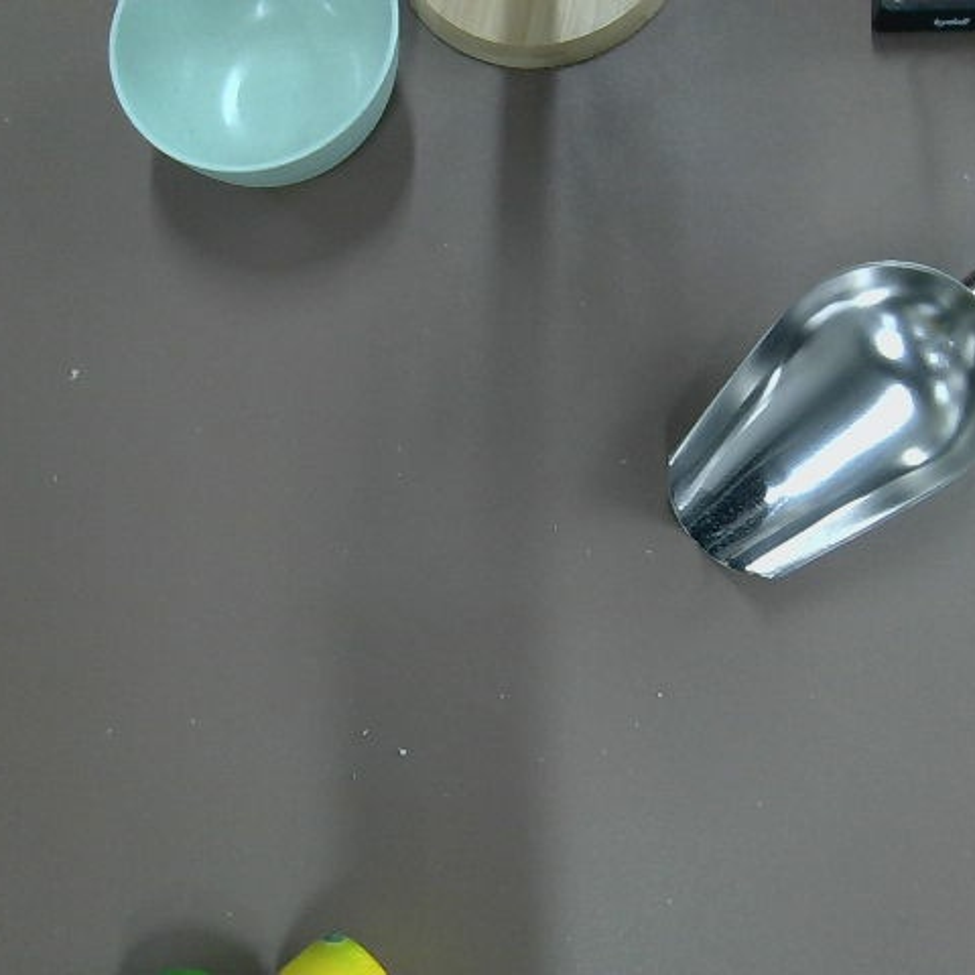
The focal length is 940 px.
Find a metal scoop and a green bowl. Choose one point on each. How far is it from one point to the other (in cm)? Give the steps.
Metal scoop: at (864, 405), depth ≈ 39.8 cm
Green bowl: at (258, 92), depth ≈ 47.0 cm
Gap in the image plane ≈ 31.9 cm
Depth gap = 47.0 - 39.8 = 7.2 cm
Straight-line distance = sqrt(gap in the image plane^2 + depth gap^2) = sqrt(31.9^2 + 7.2^2) = 32.7 cm
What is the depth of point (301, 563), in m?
0.44
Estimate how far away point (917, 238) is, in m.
0.43
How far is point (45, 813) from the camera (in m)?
0.44
